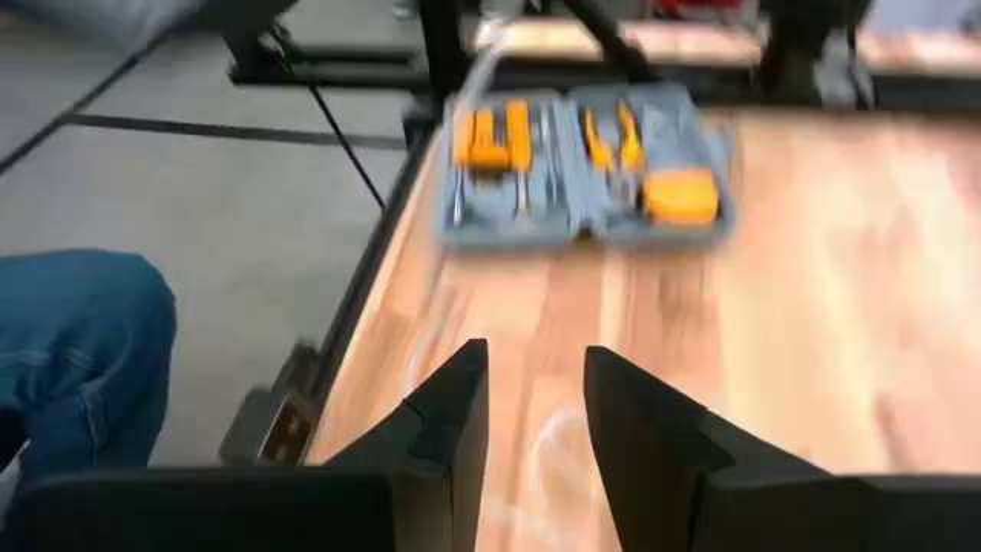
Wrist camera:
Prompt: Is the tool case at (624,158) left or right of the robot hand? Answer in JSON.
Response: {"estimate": "right"}

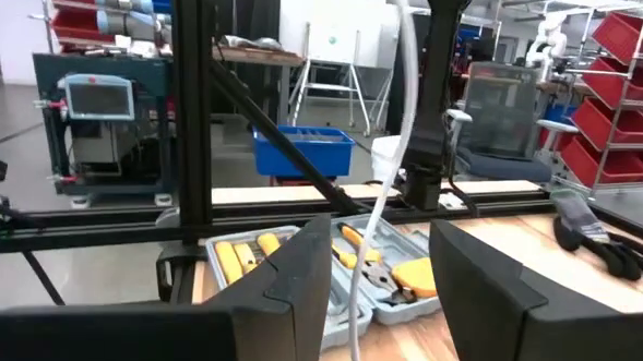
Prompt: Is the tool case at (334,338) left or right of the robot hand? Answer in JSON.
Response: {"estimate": "left"}

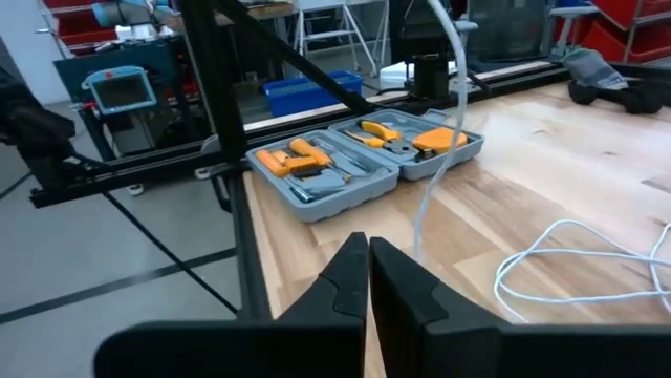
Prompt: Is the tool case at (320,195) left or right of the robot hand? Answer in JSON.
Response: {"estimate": "left"}

